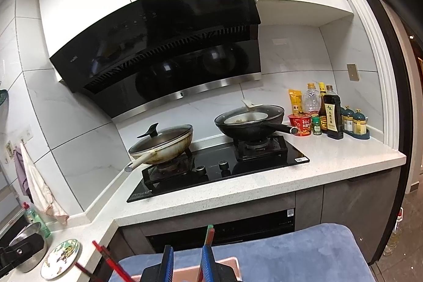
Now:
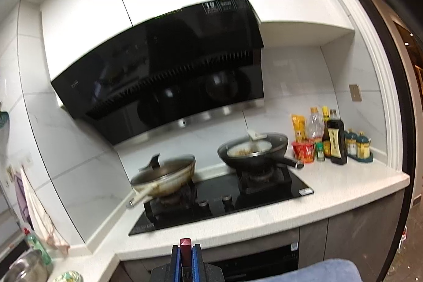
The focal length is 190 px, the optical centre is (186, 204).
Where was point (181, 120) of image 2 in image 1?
[178, 92]
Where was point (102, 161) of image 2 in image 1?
[100, 133]
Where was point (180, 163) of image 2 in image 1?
[178, 131]
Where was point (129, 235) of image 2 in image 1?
[127, 201]
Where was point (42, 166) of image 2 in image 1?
[42, 138]
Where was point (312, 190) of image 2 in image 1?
[307, 159]
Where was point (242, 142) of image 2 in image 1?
[239, 113]
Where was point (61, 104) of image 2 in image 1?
[60, 78]
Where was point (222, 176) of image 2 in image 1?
[219, 146]
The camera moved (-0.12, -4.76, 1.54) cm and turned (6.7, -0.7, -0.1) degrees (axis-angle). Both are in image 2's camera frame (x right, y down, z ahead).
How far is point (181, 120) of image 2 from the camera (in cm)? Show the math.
Match in image 1: (178, 92)
Lens distortion: too large to triangulate
Estimated depth: about 92.2 cm
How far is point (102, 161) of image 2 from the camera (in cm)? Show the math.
Match in image 1: (100, 133)
Lens distortion: too large to triangulate
Estimated depth: about 95.1 cm
